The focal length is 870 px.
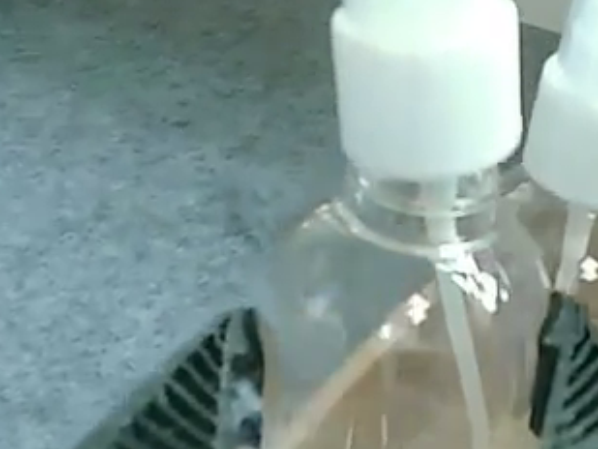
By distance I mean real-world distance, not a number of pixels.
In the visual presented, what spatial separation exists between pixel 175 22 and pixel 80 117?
3.45 inches

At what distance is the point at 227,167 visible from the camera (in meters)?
0.331

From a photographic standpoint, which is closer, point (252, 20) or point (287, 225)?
point (287, 225)

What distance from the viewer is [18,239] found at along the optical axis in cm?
30.9

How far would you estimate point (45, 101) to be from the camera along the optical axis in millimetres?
382

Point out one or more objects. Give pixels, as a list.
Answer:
- capped bottle (388, 281)

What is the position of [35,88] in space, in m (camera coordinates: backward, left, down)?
(-0.391, 0.111, -0.059)

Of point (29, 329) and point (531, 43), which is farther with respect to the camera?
point (531, 43)

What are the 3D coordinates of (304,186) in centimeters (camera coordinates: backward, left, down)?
(-31.6, -0.2, -1.4)

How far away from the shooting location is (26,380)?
0.258m

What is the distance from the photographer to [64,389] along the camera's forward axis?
0.833 feet

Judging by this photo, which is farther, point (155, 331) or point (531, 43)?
point (531, 43)

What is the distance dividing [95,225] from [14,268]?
0.093 ft

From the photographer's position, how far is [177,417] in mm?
103

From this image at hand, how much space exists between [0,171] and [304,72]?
12.7 centimetres

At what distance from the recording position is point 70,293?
0.285 meters

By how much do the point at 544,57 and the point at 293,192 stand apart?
0.143 metres

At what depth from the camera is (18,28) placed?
1.446ft
